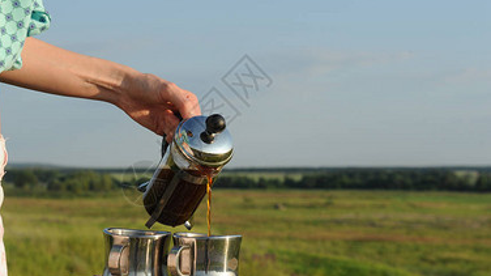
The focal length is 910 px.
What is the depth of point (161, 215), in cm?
135.4
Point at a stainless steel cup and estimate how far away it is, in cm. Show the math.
Position in the image: (204, 263)
Edge pixels: (167, 259), (238, 266)
Size in the image = sqrt((238 - 167)^2 + (266 - 259)^2) = 71 px
Real size: about 9.7 cm
Distance = focal length * real size / size in the image = 910 * 9.7 / 71 = 124.3 cm
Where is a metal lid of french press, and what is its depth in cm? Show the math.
Position in the image: (205, 140)
Edge pixels: (176, 128), (233, 153)
Size in the image = sqrt((233 - 176)^2 + (153 - 128)^2) = 62 px
Real size: about 8.4 cm
Distance = focal length * real size / size in the image = 910 * 8.4 / 62 = 123.3 cm
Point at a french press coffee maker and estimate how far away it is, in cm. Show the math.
Position in the image: (187, 169)
Edge pixels: (150, 226), (218, 114)
Size in the image = sqrt((218 - 150)^2 + (226 - 114)^2) = 131 px
Real size: about 18.6 cm
Distance = focal length * real size / size in the image = 910 * 18.6 / 131 = 129.2 cm
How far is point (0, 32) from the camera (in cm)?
97.3
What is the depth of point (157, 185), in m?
1.339
